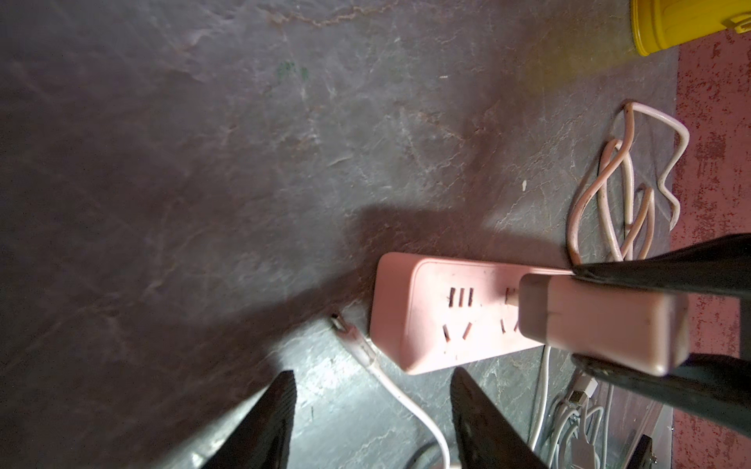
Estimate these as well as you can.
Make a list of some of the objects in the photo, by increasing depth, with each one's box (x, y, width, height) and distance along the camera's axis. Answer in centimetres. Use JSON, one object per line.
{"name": "white power cord", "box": [331, 314, 130, 155], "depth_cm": 11.6}
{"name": "white power cord", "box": [528, 345, 23, 107], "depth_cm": 21.8}
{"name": "white USB cable", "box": [546, 374, 58, 95], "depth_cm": 23.9}

